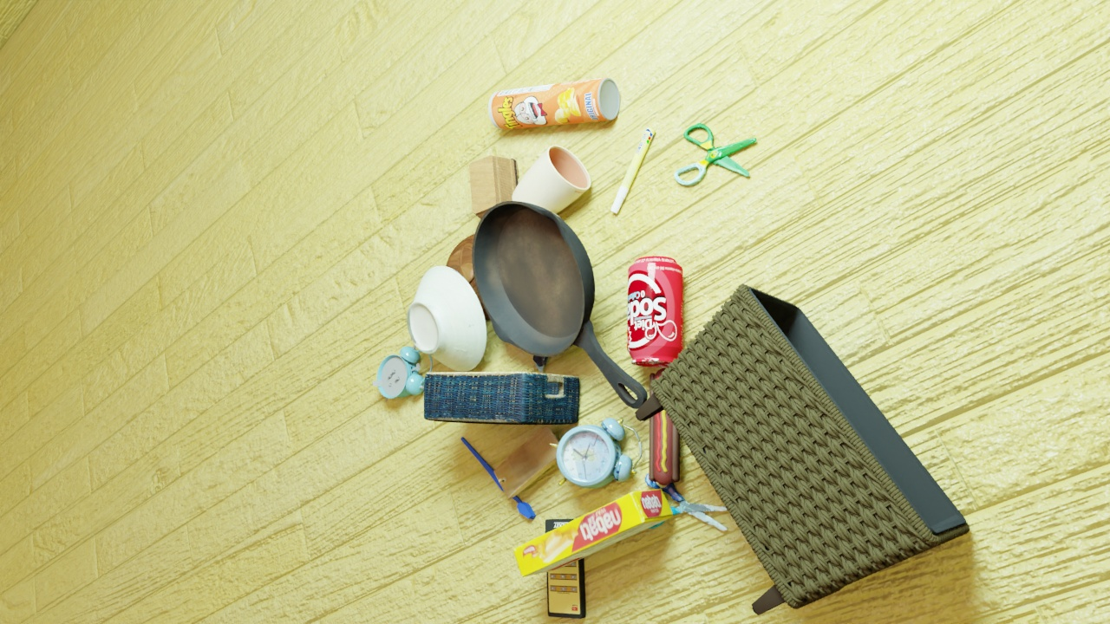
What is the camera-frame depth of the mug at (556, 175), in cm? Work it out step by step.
Opposite edges: (514, 201), (566, 149)
Actual span across the view ~ 11.3 cm
Span in pixels = sqrt((566 - 514)**2 + (201 - 149)**2) = 74 px
Focal length ~ 800 px
Distance = focal length * actual span / span in pixels = 800 * 11.3 / 74 = 122.2 cm
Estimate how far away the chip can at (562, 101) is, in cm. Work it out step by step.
Opposite edges: (489, 111), (619, 98)
Actual span across the view ~ 20.5 cm
Span in pixels = sqrt((619 - 489)**2 + (111 - 98)**2) = 131 px
Distance = focal length * actual span / span in pixels = 800 * 20.5 / 131 = 125.2 cm
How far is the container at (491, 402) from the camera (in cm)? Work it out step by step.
Opposite edges: (423, 398), (580, 398)
Actual span across the view ~ 22.6 cm
Span in pixels = 580 - 423 = 157 px
Distance = focal length * actual span / span in pixels = 800 * 22.6 / 157 = 115.2 cm
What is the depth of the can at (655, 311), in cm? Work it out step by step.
Opposite edges: (655, 256), (655, 366)
Actual span across the view ~ 14.9 cm
Span in pixels = 366 - 256 = 110 px
Distance = focal length * actual span / span in pixels = 800 * 14.9 / 110 = 108.4 cm
